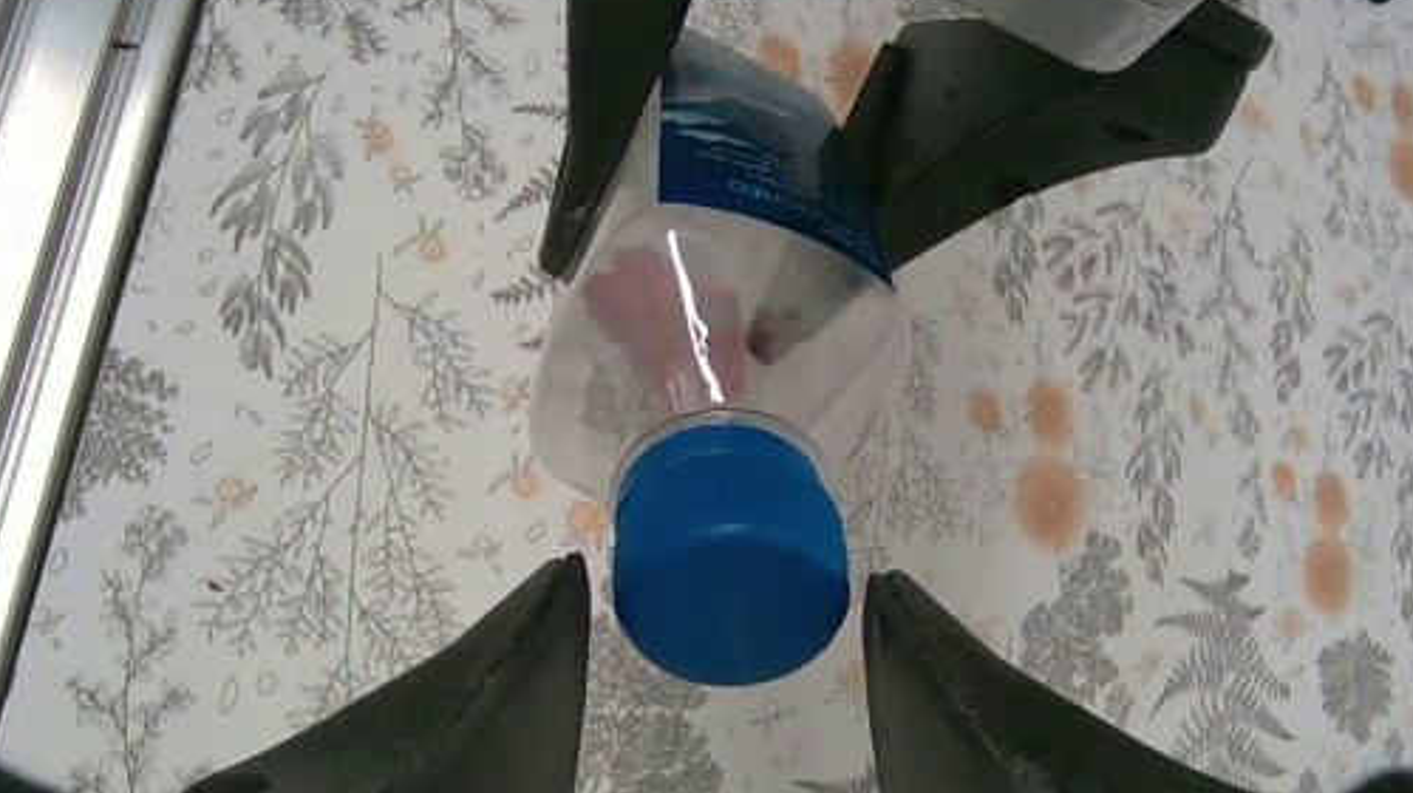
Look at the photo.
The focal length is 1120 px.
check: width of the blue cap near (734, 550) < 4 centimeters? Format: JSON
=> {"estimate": true}
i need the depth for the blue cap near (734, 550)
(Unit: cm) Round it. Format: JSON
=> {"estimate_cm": 14}
